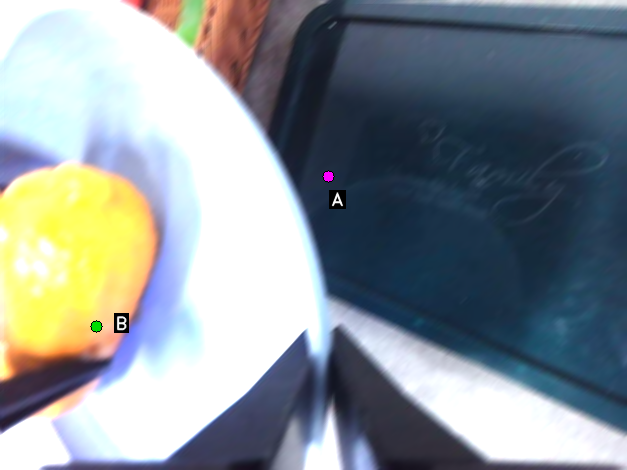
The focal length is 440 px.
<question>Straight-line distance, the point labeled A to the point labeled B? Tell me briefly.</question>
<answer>It's about 15.1 centimetres.</answer>
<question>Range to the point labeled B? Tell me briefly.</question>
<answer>Estimated at 14.6 centimetres.</answer>
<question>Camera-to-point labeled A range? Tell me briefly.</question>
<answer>25.8 centimetres.</answer>
